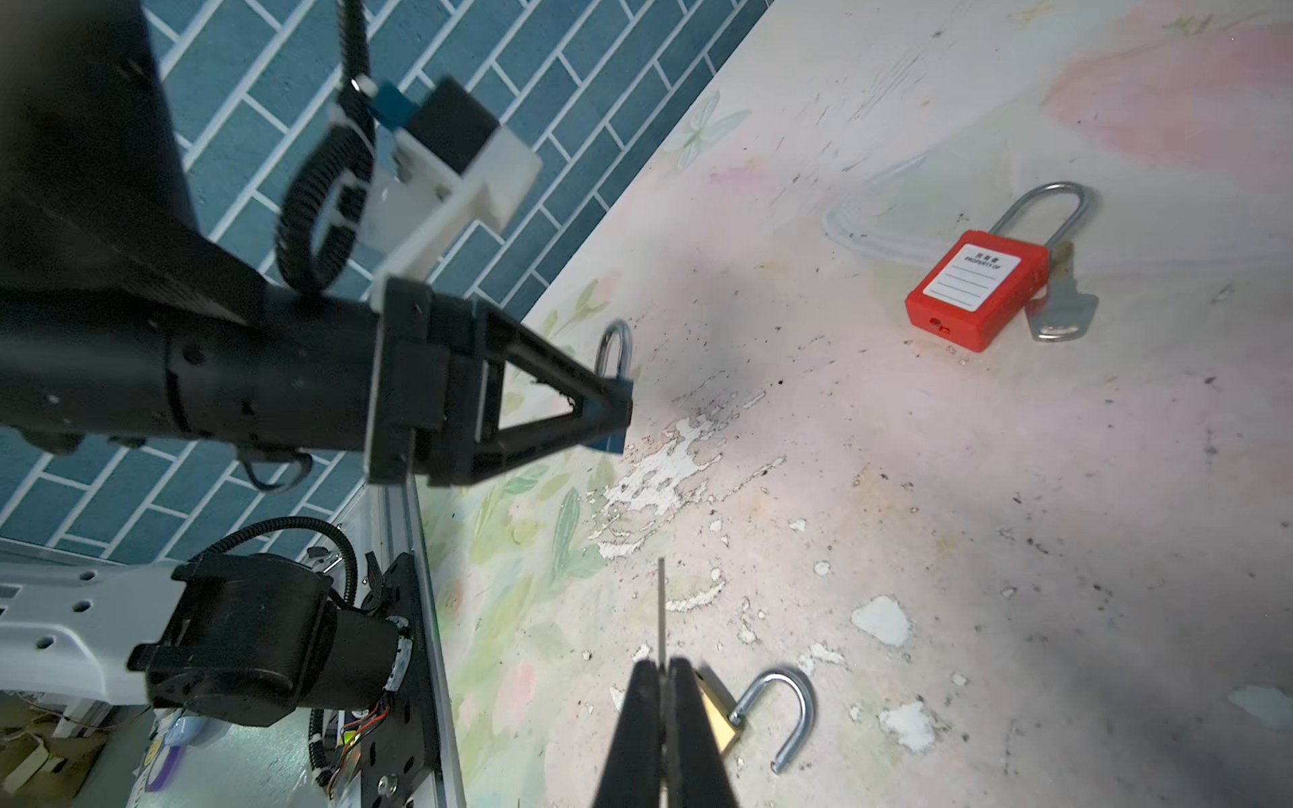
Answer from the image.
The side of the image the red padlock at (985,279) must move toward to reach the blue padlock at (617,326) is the left.
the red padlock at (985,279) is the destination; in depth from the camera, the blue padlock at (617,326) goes closer
